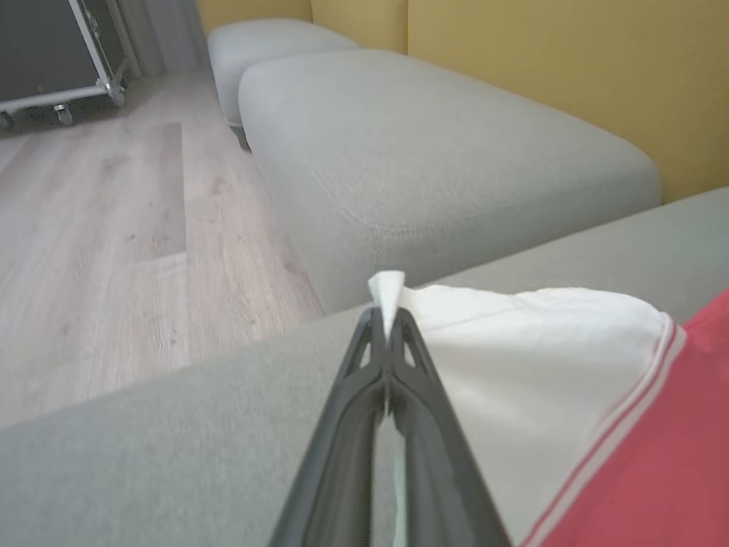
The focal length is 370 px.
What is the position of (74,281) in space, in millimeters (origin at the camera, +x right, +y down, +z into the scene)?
(-723, 20, 944)

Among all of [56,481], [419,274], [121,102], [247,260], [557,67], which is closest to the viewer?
[56,481]

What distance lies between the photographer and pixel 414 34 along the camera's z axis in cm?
129.7

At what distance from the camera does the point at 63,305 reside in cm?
87.9

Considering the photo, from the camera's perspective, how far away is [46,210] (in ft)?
4.08

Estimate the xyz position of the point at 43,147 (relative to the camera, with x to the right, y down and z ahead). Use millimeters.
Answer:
(-1443, -567, 1713)

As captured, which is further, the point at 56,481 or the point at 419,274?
the point at 419,274

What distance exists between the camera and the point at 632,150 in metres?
0.60

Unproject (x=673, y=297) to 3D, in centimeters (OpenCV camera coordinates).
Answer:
(24.2, 1.8, 27.3)

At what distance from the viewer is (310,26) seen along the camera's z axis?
5.972 ft

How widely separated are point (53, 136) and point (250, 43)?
1115mm

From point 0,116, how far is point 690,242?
290.0 cm

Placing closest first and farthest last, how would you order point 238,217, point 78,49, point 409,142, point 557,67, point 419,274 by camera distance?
point 419,274, point 409,142, point 557,67, point 238,217, point 78,49

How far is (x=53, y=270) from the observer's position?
988mm

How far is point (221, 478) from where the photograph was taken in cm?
19.5

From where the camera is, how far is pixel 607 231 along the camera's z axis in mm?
387

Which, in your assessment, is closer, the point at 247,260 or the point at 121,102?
the point at 247,260

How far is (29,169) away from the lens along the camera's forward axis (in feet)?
5.02

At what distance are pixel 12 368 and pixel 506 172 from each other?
3.240ft

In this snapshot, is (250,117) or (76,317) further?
(250,117)

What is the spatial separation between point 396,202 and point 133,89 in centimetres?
273.8

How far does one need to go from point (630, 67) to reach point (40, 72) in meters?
2.34

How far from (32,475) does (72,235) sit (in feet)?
3.74
